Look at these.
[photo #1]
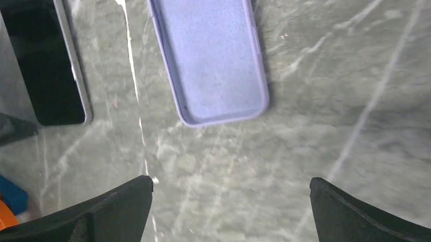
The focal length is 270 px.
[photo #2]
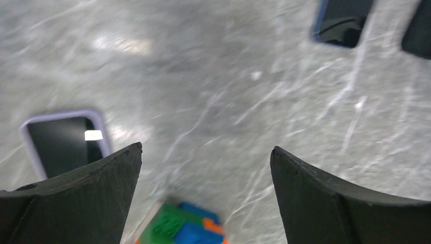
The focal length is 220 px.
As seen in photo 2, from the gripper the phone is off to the left.
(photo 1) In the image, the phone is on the left.
